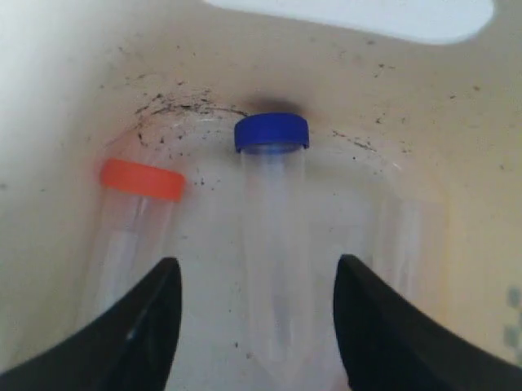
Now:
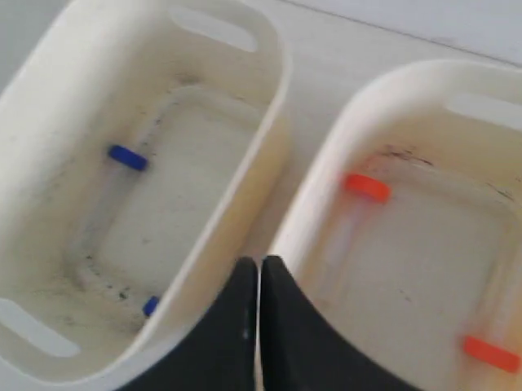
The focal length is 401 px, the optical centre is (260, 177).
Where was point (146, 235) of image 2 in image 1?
out of view
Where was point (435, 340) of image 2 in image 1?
out of view
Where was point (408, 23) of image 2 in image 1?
out of view
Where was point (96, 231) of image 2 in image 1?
out of view
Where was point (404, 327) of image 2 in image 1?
out of view
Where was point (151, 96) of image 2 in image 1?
out of view
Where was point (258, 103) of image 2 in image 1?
out of view
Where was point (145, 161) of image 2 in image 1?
out of view
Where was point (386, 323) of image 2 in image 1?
out of view
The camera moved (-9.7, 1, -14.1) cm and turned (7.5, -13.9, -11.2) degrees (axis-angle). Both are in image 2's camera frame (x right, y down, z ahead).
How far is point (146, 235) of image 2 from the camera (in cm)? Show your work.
Match in image 1: out of view, so can't triangulate
Depth by eye ≈ 36.6 cm
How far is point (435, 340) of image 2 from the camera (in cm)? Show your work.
Match in image 1: out of view, so can't triangulate
Depth by eye ≈ 29.8 cm
